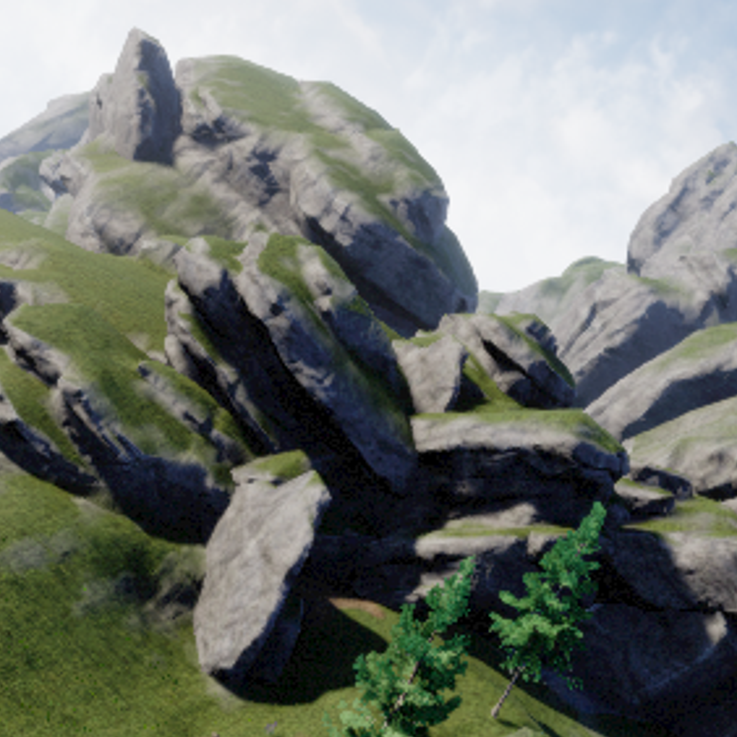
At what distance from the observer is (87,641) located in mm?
38092

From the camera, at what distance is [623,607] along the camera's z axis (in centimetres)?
4955

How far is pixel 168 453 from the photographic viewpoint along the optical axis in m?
45.5

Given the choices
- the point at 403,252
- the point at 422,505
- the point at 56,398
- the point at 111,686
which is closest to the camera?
the point at 111,686

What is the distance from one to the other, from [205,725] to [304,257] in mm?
24711

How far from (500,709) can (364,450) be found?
14.4m

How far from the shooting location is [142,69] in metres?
80.1

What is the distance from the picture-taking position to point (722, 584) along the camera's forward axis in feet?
154

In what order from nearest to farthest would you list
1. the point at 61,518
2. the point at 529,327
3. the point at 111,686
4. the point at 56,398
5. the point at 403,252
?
1. the point at 111,686
2. the point at 61,518
3. the point at 56,398
4. the point at 529,327
5. the point at 403,252

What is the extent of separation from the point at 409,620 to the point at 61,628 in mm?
16499

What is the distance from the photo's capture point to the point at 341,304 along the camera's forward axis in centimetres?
4910

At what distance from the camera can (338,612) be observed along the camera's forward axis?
44.9 m

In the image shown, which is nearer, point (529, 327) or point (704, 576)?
point (704, 576)

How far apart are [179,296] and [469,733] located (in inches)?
1127

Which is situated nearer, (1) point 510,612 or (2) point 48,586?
(2) point 48,586

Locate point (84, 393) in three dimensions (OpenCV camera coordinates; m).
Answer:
(-13.61, 0.76, 44.78)

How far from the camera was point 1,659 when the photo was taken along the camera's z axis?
3514cm

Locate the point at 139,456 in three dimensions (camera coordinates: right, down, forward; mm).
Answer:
(-10850, 3855, 44682)

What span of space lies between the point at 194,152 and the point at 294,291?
3609cm

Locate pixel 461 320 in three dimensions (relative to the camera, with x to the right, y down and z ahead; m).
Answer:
(7.03, -3.84, 60.63)

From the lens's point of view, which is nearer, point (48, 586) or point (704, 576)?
point (48, 586)

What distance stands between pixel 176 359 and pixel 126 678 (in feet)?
60.5

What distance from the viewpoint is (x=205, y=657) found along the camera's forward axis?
4047cm
